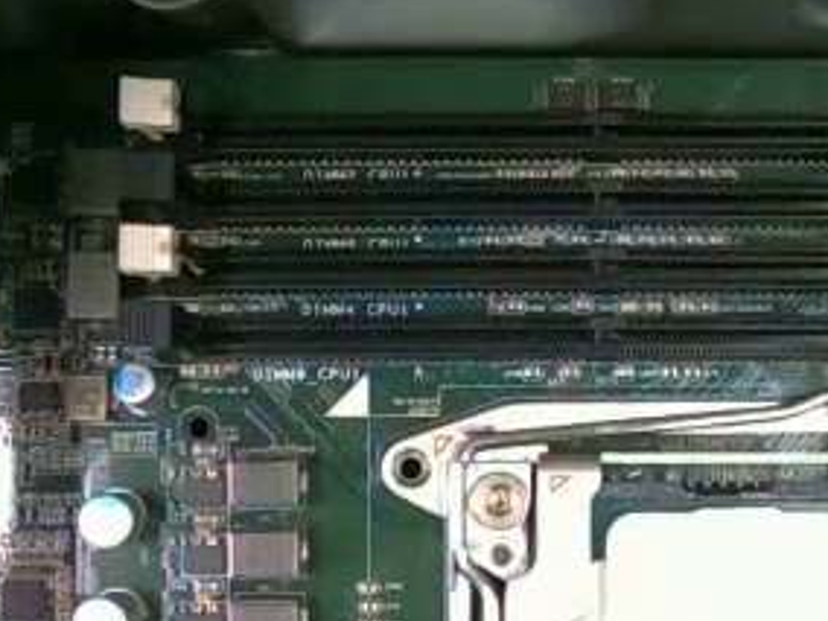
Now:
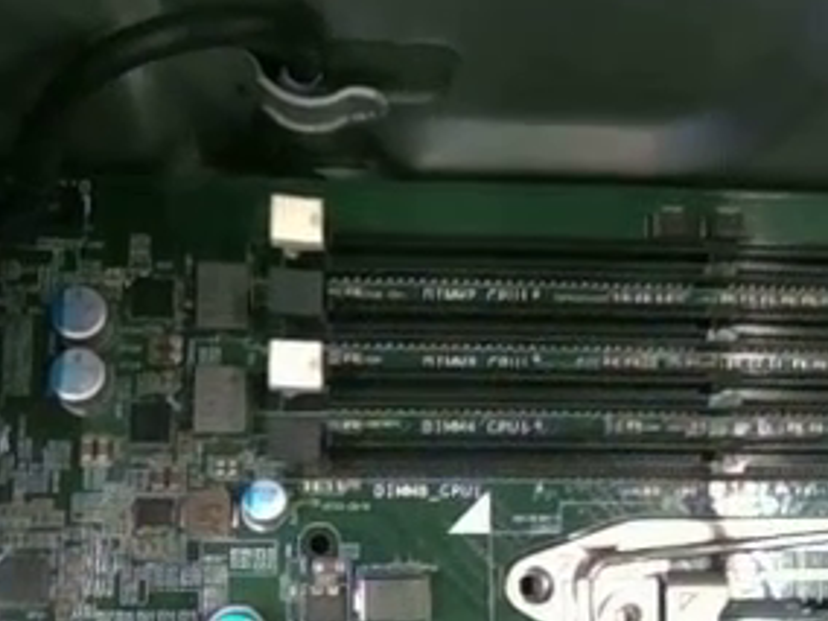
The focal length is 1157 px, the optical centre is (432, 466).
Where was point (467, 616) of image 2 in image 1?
[346, 498]
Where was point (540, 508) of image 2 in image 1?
[419, 391]
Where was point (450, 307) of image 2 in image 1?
[328, 188]
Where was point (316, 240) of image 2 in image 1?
[168, 122]
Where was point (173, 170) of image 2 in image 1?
[53, 55]
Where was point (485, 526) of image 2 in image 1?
[363, 409]
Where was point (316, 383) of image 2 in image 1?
[168, 266]
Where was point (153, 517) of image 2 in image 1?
[37, 401]
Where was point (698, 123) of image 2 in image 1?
out of view
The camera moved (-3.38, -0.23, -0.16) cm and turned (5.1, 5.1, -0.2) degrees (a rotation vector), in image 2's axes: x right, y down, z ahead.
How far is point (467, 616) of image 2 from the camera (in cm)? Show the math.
Match in image 1: (346, 498)
Lens distortion: small
Without the rotation = (346, 498) rotated by (-5.1, -5.1, 0.2) degrees = (240, 602)
Shift in x = 240 - 467 = -227 px
Pixels from centre = 240 - 432 = -192 px
Depth = (focal length · move right - pixels from centre · move ahead) / shift = (1157 · (-3.38) - (-192) · (-0.16)) / (-227) = (-3910.66 - 30.72) / (-227) = -3941.38 / (-227) = 17.4 cm
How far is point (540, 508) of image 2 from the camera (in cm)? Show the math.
Match in image 1: (419, 391)
Lens distortion: small
Without the rotation = (419, 391) rotated by (-5.1, -5.1, 0.2) degrees = (316, 494)
Shift in x = 316 - 540 = -224 px
Pixels from centre = 316 - 432 = -116 px
Depth = (focal length · move right - pixels from centre · move ahead) / shift = (1157 · (-3.38) - (-116) · (-0.16)) / (-224) = (-3910.66 - 18.56) / (-224) = -3929.22 / (-224) = 17.5 cm
